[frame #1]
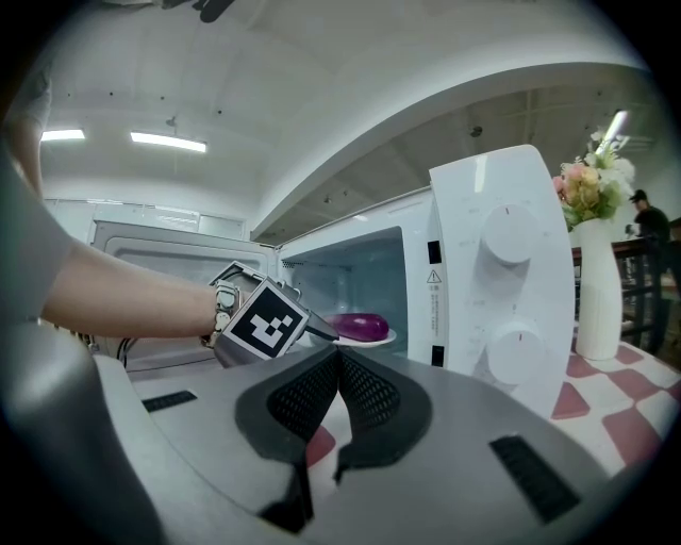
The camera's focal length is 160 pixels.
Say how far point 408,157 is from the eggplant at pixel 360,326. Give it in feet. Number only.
10.9
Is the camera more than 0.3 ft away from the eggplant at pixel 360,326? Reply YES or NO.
YES.
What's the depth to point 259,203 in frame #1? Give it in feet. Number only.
9.7
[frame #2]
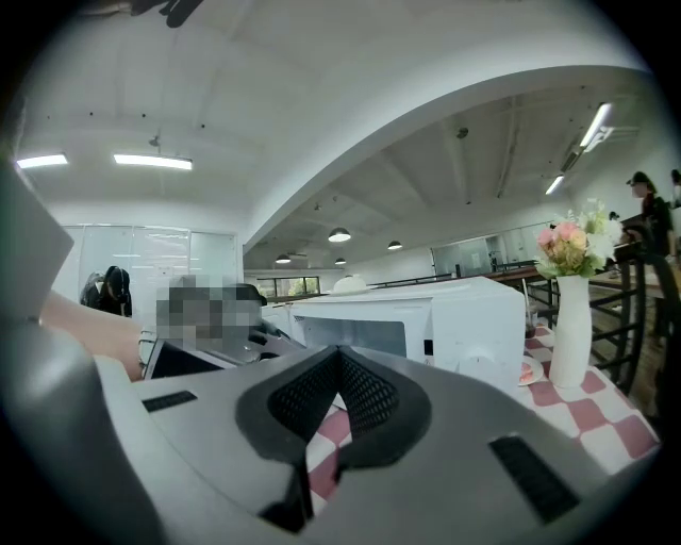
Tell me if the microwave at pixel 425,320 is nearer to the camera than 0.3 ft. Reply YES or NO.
NO.
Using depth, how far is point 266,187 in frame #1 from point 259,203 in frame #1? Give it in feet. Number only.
1.3
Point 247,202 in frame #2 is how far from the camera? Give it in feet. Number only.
10.4
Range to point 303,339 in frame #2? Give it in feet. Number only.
1.3
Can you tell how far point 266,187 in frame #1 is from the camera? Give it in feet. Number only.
9.1
